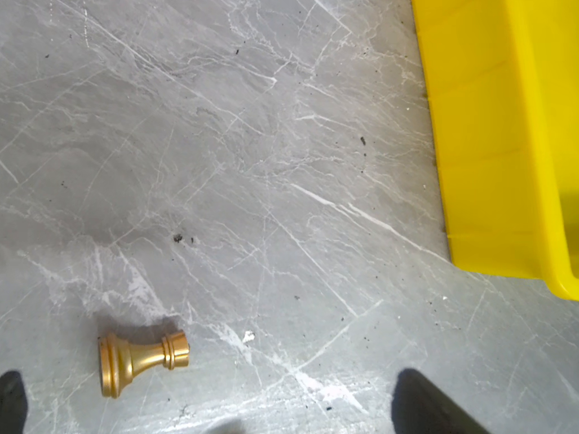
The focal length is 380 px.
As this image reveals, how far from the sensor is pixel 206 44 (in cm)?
23.5

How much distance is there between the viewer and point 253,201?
23.9 cm

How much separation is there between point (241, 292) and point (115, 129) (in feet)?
0.392

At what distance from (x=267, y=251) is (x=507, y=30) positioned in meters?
0.174

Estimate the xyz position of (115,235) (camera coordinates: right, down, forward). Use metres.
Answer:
(-0.101, 0.010, 0.207)

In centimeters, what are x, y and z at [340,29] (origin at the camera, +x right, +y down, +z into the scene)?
(3.5, -12.5, 27.1)

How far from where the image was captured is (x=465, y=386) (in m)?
0.285

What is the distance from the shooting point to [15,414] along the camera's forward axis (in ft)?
0.267

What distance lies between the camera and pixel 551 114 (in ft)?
1.074

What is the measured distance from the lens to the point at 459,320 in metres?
0.287

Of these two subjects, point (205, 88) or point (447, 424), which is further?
point (205, 88)

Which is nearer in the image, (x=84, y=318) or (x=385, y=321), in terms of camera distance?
(x=84, y=318)

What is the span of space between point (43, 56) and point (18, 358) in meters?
0.161

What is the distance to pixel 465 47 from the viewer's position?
25.4 cm

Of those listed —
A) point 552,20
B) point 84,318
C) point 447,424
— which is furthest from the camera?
point 552,20

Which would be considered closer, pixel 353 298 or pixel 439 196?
pixel 353 298

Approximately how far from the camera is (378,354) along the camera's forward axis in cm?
26.3

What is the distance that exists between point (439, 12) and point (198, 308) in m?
0.241

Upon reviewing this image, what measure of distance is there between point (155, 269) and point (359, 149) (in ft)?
0.506

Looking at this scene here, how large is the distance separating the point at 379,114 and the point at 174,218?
158mm

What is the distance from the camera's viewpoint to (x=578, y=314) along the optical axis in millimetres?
323

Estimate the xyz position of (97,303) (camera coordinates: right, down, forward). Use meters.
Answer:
(-0.108, 0.045, 0.202)

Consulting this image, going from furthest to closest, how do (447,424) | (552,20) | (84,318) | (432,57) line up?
(552,20)
(432,57)
(84,318)
(447,424)
